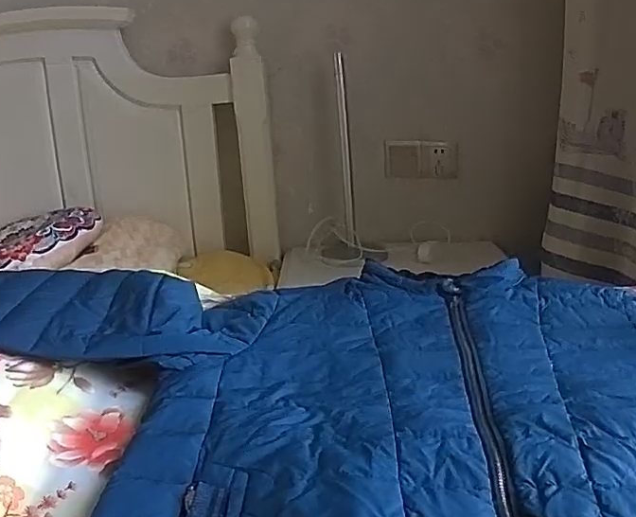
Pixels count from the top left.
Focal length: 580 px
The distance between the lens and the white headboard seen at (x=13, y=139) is 1.3 metres.
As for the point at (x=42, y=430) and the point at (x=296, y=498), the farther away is the point at (x=42, y=430).
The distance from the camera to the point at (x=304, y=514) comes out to 0.4 metres.
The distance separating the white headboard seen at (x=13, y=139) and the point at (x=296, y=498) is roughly 1.3 metres.
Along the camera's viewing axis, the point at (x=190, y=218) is 1.4 metres out.
